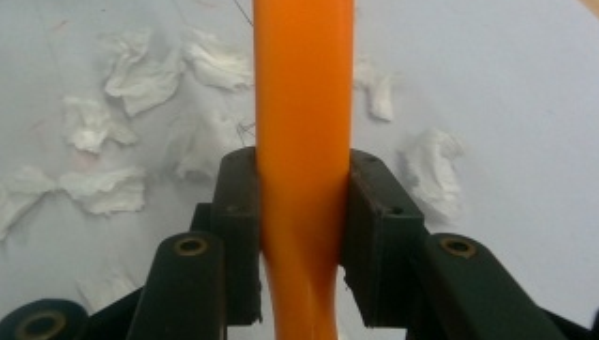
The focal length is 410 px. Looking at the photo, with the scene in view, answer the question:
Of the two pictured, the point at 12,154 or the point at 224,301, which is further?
the point at 12,154

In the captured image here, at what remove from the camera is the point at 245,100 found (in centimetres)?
25.9

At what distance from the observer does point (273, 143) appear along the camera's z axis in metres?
0.090

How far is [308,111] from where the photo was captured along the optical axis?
0.288 ft

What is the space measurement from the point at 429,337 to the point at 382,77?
0.747ft

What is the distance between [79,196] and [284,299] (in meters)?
0.167

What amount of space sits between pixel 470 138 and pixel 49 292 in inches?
10.22

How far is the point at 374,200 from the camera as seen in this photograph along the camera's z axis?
83mm

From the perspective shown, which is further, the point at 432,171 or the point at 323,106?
the point at 432,171

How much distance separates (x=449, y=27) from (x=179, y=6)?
7.87 inches

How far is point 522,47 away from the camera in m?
0.311

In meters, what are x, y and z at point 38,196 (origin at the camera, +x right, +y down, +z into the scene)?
(-0.145, 0.015, 0.213)

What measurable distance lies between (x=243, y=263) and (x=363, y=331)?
0.154 m

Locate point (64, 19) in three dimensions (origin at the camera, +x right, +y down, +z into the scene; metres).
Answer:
(-0.164, -0.105, 0.268)

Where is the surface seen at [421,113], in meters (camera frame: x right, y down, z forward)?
(0.079, -0.037, 0.273)

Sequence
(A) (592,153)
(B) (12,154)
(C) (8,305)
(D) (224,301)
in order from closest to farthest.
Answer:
(D) (224,301), (C) (8,305), (B) (12,154), (A) (592,153)

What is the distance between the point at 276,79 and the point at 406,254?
4.3 cm

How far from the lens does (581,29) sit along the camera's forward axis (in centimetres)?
32.6

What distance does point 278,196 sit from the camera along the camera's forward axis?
0.092 metres

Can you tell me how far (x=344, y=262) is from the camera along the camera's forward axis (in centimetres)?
9.7

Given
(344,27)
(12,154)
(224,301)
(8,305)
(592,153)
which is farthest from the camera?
(592,153)

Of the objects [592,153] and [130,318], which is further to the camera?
[592,153]

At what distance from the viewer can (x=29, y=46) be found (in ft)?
0.836
